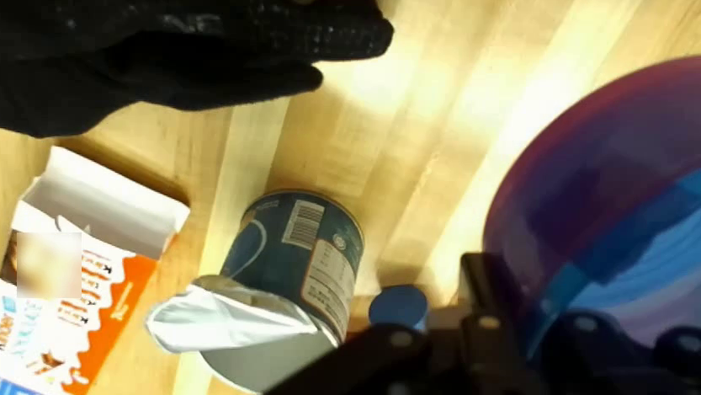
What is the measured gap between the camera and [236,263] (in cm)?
32.1

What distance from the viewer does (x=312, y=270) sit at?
0.313 m

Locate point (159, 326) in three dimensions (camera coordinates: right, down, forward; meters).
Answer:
(-0.086, 0.058, 0.282)

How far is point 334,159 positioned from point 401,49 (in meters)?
0.075

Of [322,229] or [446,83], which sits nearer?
[446,83]

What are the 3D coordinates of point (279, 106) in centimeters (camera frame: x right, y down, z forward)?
(-3.6, -4.7, 32.8)

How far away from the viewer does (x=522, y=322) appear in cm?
12.6

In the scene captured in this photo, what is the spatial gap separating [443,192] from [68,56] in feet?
0.637

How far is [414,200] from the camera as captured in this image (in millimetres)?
351

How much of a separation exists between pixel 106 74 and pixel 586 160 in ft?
0.723

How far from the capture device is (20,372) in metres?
0.468

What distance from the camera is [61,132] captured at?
1.091 feet

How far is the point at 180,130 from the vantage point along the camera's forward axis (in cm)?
34.8

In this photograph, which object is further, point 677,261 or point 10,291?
point 10,291

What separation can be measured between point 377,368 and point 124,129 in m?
0.286

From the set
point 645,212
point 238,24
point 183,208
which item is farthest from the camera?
point 183,208

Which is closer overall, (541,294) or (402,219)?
(541,294)

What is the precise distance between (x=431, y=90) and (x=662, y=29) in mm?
108

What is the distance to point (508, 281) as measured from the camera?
136mm

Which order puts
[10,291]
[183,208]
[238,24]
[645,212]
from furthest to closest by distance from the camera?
[10,291], [183,208], [238,24], [645,212]

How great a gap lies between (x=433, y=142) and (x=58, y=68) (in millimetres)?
180

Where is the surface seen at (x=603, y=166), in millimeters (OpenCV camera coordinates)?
(52, -6, 123)

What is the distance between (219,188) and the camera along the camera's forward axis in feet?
1.207
